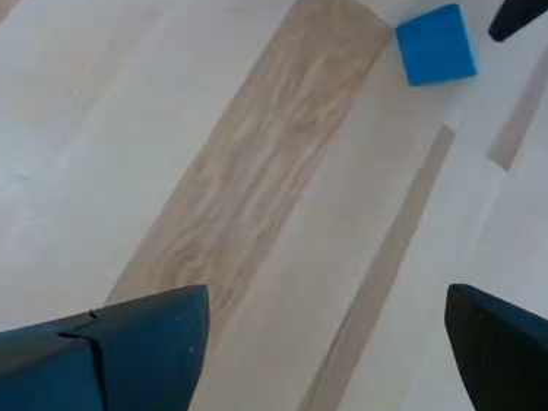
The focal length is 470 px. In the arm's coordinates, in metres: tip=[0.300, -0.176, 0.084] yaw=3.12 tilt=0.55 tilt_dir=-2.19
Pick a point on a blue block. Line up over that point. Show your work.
Blue block: pixel (434, 44)
Where the gripper would land: (237, 292)
Gap right in the picture ≈ 0.090 m
Gap up in the picture ≈ 0.114 m
Picture right, in the arm's axes = (cos(yaw), sin(yaw)) = (cos(3.12), sin(3.12)) = (-1.000, 0.022)
Picture up, in the arm's axes = (-sin(yaw), cos(yaw)) = (-0.022, -1.000)
Move = gap right · picture right + gap up · picture up = 0.090 · (-1.000, 0.022) + 0.114 · (-0.022, -1.000) = (-0.093, -0.112) m
New position = tip + move = (0.300, -0.176) + (-0.093, -0.112) = (0.207, -0.288) m
Length of the move = √((-0.093)² + (-0.112)²) = 0.146 m
Already lined up (within 0.02 m)? 0.146 ≥ 0.02, so no
